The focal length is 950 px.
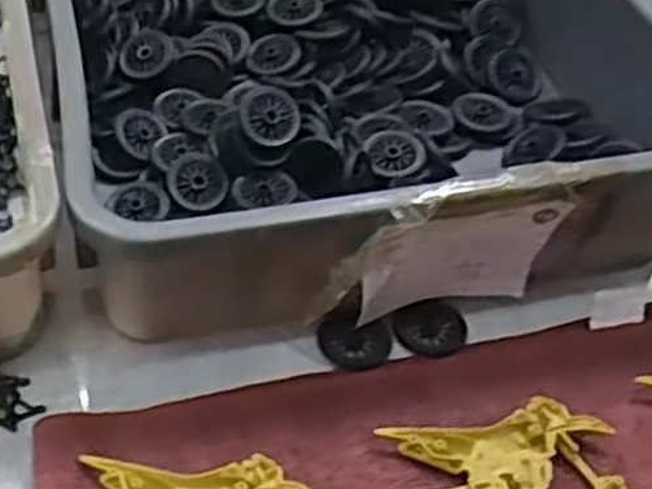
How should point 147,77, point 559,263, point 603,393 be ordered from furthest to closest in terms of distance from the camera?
point 147,77 > point 559,263 > point 603,393

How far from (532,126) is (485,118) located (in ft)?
0.094

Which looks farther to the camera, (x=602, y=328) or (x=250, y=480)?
(x=602, y=328)

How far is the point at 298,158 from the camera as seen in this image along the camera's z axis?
0.555m

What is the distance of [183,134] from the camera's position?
1.914ft

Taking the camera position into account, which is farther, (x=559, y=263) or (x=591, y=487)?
(x=559, y=263)

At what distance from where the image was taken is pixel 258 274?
0.463m

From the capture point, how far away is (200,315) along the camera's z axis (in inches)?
19.00

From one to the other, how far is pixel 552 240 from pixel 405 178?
9.7cm

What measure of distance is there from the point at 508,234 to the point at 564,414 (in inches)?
3.65

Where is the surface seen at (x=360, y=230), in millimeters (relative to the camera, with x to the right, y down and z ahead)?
(15, -7, 461)

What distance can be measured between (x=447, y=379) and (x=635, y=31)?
244 millimetres

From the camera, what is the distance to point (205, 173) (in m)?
0.562

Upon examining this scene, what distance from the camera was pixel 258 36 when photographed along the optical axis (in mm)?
651

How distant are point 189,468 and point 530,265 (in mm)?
212

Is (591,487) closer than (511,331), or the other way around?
(591,487)

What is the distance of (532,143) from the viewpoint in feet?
2.020

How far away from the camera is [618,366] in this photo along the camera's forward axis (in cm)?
51.7

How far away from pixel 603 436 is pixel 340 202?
167 mm

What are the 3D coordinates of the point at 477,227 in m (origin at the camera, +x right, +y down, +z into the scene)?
(0.073, -0.008, 0.491)

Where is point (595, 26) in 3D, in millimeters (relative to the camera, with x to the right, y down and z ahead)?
(164, -135, 633)

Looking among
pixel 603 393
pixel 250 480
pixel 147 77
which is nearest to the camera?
pixel 250 480

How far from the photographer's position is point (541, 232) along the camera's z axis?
51.2 cm
